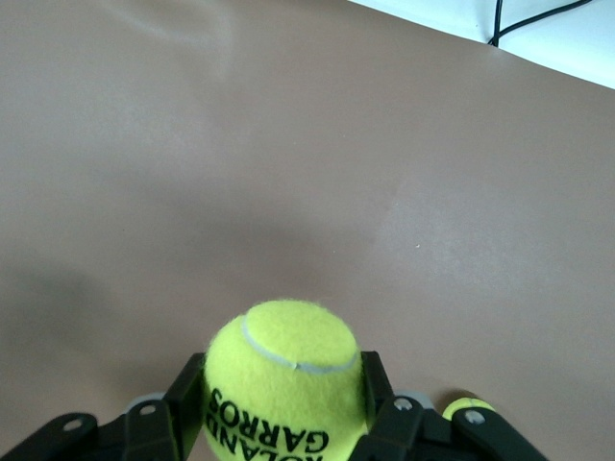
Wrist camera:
> Do you think the surface at <373, 376> or the surface at <98, 157> is closer to the camera?
surface at <373, 376>
> For this image, determine the depth of the surface at <195, 323>. Give it in millimetres. Leave out the unit.
520
> the depth at the surface at <383, 124>? Give it in millimetres. Leave out the unit.
482
> Camera-to-surface at <56, 284> range? Give it in millimetres. Leave out the unit.
554
> is the camera less than 330 mm away from the surface at <376, 283>
Reply YES or NO.
NO
> Depth of the surface at <132, 192> from the viewer? Give it in millimetres. Leave out the unit.
535
